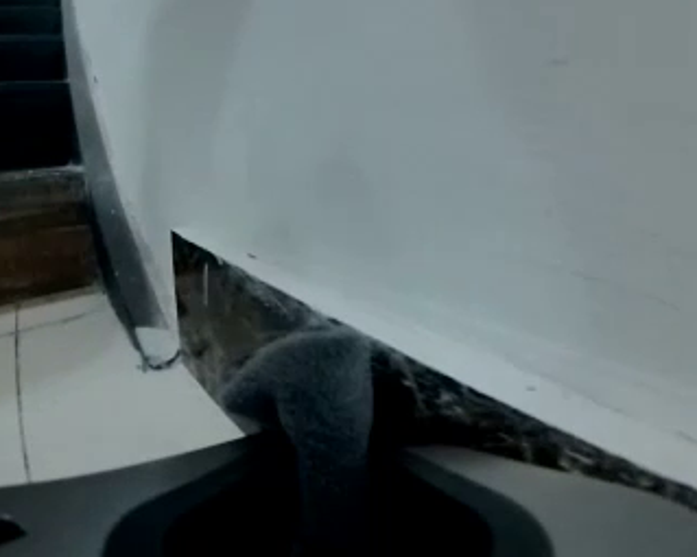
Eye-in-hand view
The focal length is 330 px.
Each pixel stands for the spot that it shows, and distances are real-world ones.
A straight line from point [44, 354] to point [112, 394] would be ten centimetres long.
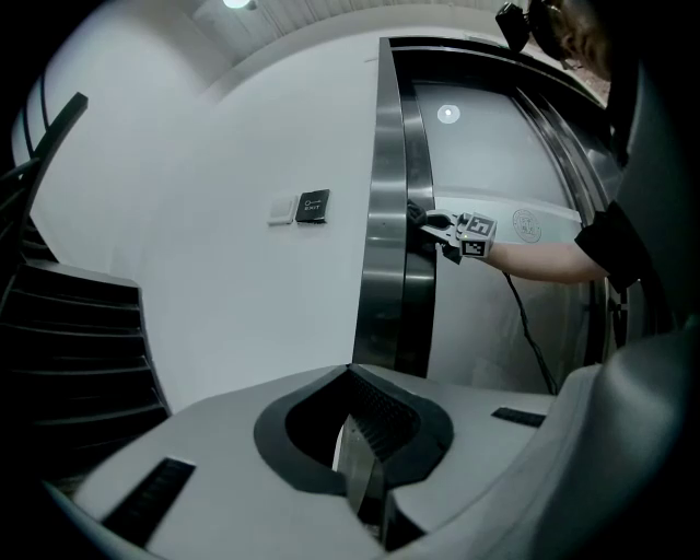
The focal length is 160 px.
A straight line from point [296, 223] to point [255, 242] would be fifteen centimetres long.
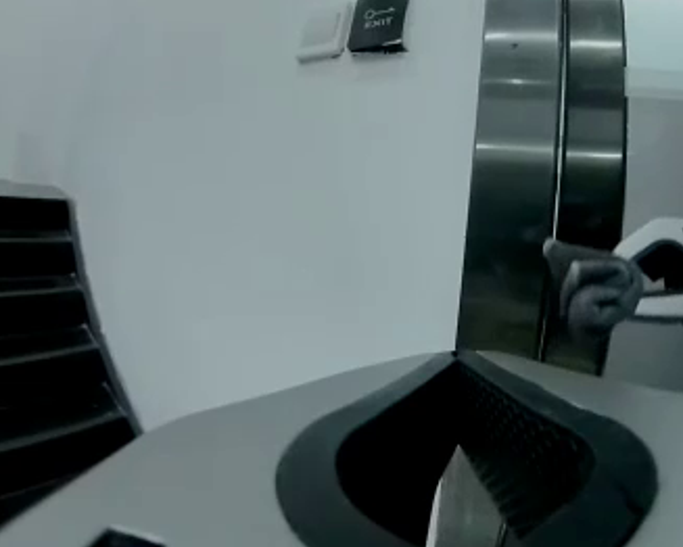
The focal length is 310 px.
A straight line from point [408, 314] to point [477, 243] would be twelve centimetres long.
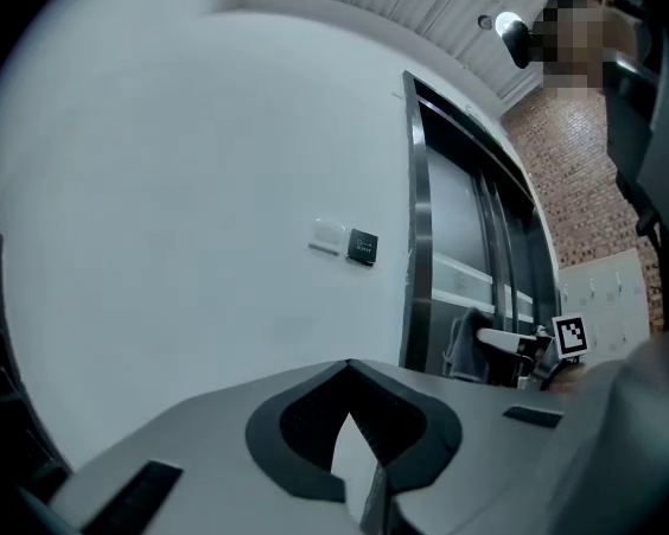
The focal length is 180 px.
A straight line from the switch at [325, 234] to point [331, 189] would be fifteen centimetres long.
